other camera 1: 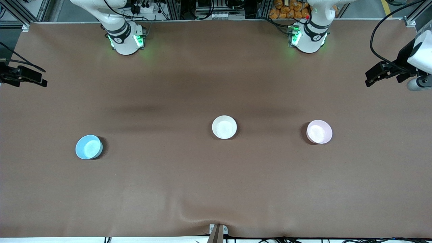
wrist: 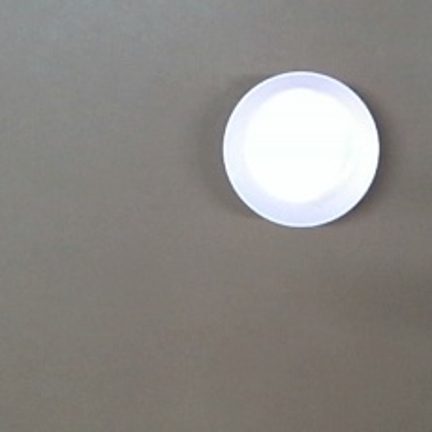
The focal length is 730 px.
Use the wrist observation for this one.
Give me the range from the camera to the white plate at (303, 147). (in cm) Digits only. 59.3
